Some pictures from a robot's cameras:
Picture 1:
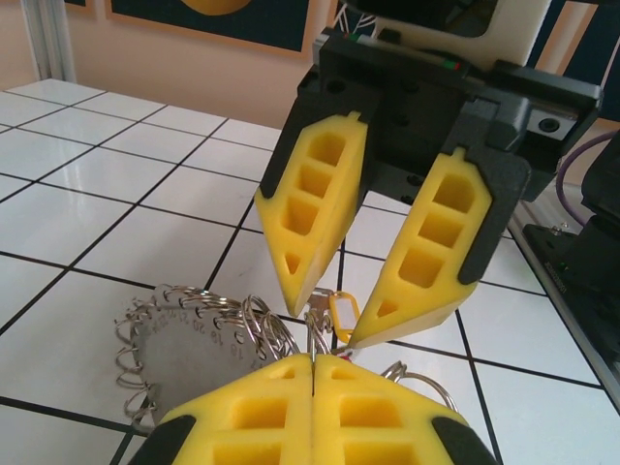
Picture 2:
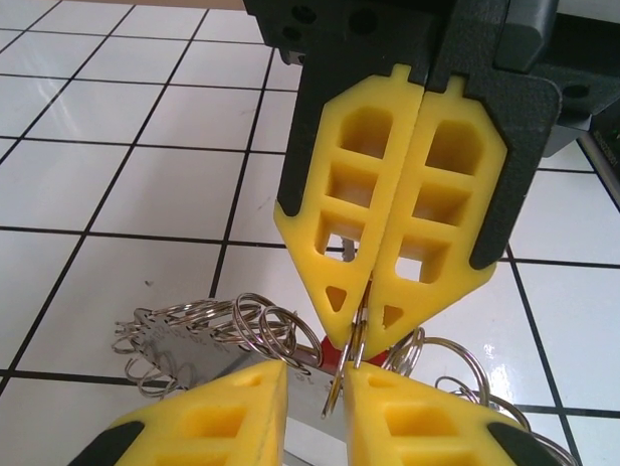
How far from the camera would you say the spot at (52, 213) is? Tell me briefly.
The spot at (52, 213) is at a depth of 29.2cm.
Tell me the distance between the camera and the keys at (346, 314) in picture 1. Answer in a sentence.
The picture puts the keys at (346, 314) in picture 1 at a depth of 28.9cm.
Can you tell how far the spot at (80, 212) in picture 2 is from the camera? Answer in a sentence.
Relative to the camera, the spot at (80, 212) in picture 2 sits at a depth of 29.2cm.
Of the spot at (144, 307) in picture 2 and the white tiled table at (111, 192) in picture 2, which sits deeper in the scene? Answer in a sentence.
Of the spot at (144, 307) in picture 2 and the white tiled table at (111, 192) in picture 2, the more remote from the camera is the white tiled table at (111, 192) in picture 2.
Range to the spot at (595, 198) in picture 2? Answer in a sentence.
From where the picture was taken, the spot at (595, 198) in picture 2 is about 31.8cm away.
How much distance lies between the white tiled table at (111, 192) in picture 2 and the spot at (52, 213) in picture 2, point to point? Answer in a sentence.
From the white tiled table at (111, 192) in picture 2 to the spot at (52, 213) in picture 2 it is 4.3cm.
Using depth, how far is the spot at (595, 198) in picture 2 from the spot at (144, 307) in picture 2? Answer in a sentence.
The distance of the spot at (595, 198) in picture 2 from the spot at (144, 307) in picture 2 is about 35.0cm.
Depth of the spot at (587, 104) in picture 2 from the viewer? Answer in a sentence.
The depth at the spot at (587, 104) in picture 2 is 11.0cm.
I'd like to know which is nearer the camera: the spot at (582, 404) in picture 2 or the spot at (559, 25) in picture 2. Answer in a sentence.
In the depth comparison of the spot at (582, 404) in picture 2 and the spot at (559, 25) in picture 2, the closer one is the spot at (559, 25) in picture 2.
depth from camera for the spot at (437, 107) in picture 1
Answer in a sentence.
The estimated depth of the spot at (437, 107) in picture 1 from the camera is 12.7cm.
